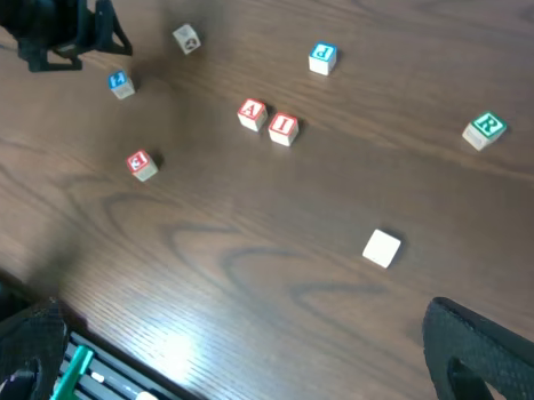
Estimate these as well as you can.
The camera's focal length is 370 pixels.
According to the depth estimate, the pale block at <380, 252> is 42 cm from the camera.
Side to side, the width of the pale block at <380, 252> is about 3 cm.
